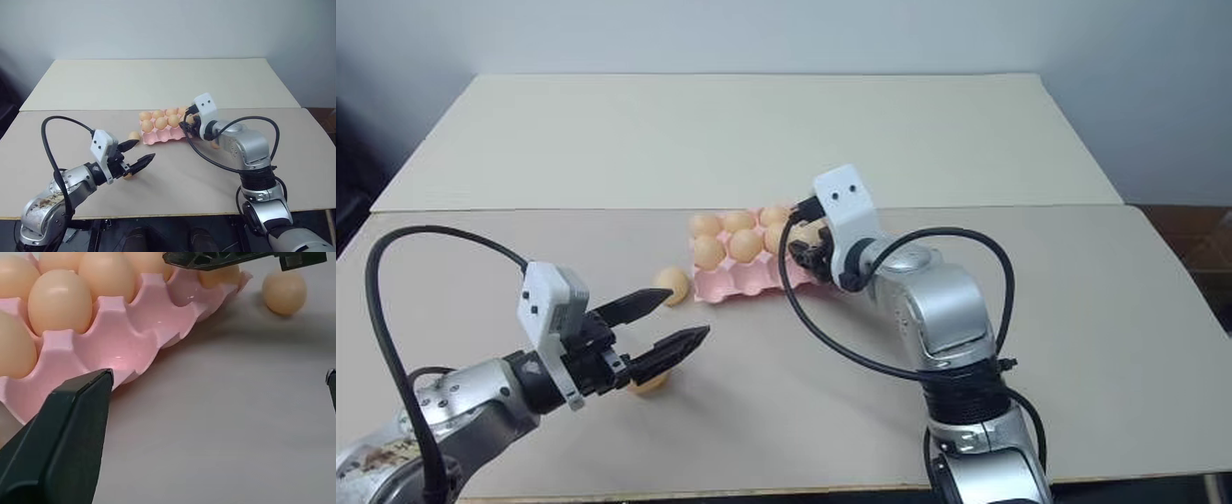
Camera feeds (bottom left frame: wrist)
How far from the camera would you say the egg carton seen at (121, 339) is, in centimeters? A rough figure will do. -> 23 centimeters
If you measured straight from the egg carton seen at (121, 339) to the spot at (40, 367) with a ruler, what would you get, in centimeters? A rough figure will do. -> 5 centimeters
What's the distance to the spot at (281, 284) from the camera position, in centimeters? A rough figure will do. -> 31 centimeters
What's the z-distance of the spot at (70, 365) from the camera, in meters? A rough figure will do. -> 0.21 meters
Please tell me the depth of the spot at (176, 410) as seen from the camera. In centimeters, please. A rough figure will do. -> 22 centimeters
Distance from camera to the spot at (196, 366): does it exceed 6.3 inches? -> yes
